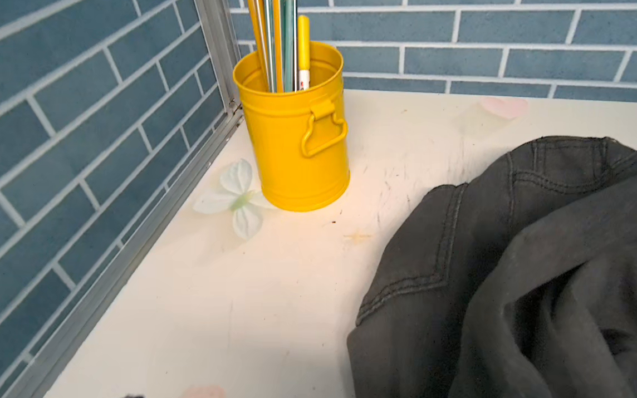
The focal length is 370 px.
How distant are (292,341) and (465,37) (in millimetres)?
364

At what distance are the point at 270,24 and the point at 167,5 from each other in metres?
0.21

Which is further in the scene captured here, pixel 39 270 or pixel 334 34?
pixel 334 34

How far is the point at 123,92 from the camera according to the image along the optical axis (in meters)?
0.38

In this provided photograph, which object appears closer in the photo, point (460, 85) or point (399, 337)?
point (399, 337)

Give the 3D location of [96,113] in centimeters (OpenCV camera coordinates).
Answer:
(-21.1, -7.7, 35.5)

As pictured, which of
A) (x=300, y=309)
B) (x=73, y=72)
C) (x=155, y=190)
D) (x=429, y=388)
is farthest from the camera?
(x=155, y=190)

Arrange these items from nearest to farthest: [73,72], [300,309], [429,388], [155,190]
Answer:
[429,388]
[300,309]
[73,72]
[155,190]

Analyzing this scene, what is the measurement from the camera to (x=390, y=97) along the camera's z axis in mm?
459

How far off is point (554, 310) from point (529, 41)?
0.33 m

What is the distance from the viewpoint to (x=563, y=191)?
0.929 ft

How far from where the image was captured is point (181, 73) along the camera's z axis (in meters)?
0.46

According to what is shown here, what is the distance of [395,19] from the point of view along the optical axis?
1.398 feet

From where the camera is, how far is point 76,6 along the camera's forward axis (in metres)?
0.32

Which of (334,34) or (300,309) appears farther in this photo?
(334,34)

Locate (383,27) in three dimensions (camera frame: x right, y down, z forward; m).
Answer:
(0.078, -0.193, 0.435)

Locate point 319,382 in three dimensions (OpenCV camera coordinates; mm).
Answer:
(1, 107, 242)

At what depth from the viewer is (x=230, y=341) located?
0.27m

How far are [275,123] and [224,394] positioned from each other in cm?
18.0

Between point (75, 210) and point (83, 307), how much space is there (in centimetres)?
8.4

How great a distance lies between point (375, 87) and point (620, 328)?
350 mm

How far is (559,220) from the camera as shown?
8.10 inches

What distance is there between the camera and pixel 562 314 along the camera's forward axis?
0.19 m
